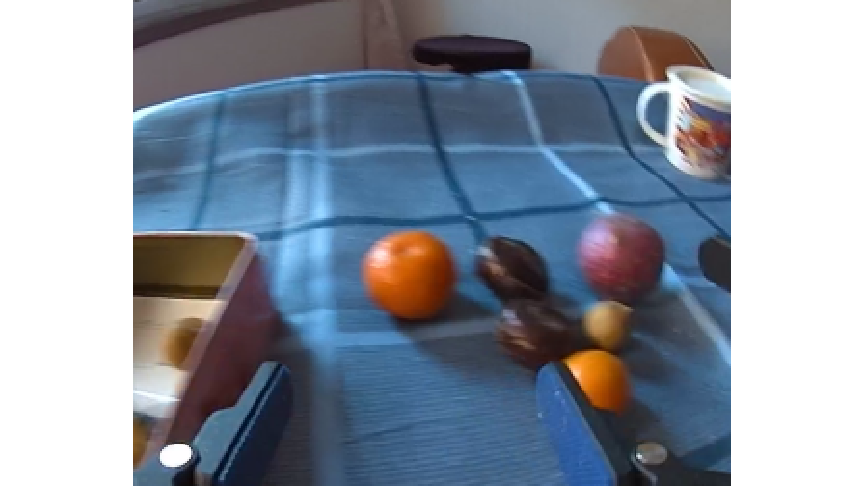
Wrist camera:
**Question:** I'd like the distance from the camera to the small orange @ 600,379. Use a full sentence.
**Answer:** Measured from the camera, the small orange @ 600,379 is 15.0 centimetres away.

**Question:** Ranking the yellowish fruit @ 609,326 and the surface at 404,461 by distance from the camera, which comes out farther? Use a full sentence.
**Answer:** Looking at the yellowish fruit @ 609,326 and the surface at 404,461, the one further back is the yellowish fruit @ 609,326.

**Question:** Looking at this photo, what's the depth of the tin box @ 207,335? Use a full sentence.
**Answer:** The tin box @ 207,335 has a depth from the camera of 14.2 centimetres.

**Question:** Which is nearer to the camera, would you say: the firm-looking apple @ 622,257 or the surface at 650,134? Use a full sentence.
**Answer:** Comparing the firm-looking apple @ 622,257 with the surface at 650,134, the nearer to the camera is the firm-looking apple @ 622,257.

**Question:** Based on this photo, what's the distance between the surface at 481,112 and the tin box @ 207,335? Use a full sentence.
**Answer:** distance from the surface at 481,112 to the tin box @ 207,335 is roughly 33.7 centimetres

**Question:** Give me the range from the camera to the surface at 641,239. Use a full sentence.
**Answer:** In this image, the depth of the surface at 641,239 is roughly 20.6 centimetres.

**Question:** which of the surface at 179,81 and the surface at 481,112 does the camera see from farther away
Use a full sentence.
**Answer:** Out of the surface at 179,81 and the surface at 481,112, the one further from the camera is the surface at 179,81.

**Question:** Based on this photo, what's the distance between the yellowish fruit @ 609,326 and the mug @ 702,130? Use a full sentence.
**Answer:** In the real scene, the yellowish fruit @ 609,326 and the mug @ 702,130 are separated by 28.4 centimetres, point to point.

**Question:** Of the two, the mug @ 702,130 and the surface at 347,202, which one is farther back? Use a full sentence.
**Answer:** Of the mug @ 702,130 and the surface at 347,202, the more distant from the viewpoint is the mug @ 702,130.

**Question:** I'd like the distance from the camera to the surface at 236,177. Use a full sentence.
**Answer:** The range from the camera to the surface at 236,177 is 32.9 centimetres.

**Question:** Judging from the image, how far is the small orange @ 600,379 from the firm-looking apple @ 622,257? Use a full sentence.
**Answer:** The distance of the small orange @ 600,379 from the firm-looking apple @ 622,257 is about 7.7 centimetres.

